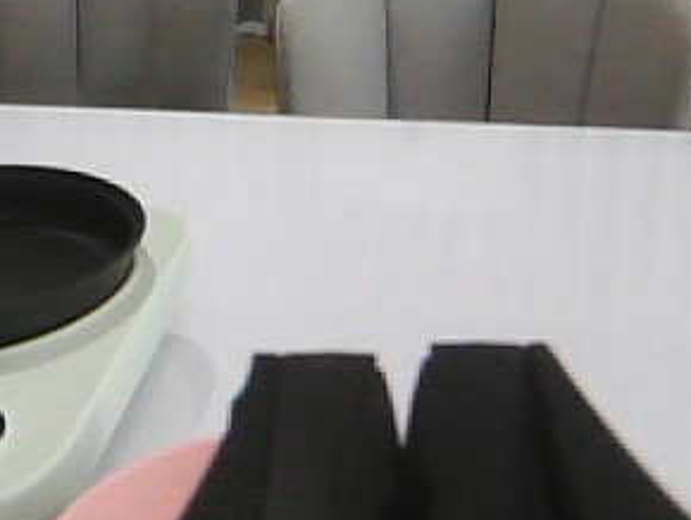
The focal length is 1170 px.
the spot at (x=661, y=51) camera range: 1.215 m
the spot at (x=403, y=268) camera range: 0.678 m
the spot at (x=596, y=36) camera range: 1.283 m
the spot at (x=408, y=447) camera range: 0.103 m
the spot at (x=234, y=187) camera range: 0.789 m
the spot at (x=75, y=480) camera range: 0.420 m
